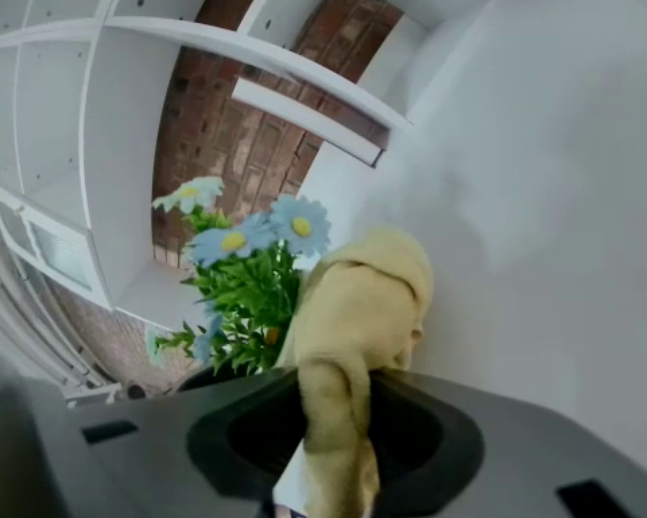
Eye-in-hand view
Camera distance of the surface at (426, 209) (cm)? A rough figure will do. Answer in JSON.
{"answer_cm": 18}
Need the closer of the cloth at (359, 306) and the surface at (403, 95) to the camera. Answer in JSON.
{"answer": "cloth at (359, 306)"}
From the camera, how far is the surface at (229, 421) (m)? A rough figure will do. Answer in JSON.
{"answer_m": 0.05}
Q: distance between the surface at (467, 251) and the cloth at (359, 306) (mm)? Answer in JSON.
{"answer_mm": 98}
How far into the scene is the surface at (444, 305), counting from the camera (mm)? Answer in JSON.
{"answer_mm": 130}
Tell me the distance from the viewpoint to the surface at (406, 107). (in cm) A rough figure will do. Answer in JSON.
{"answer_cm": 25}
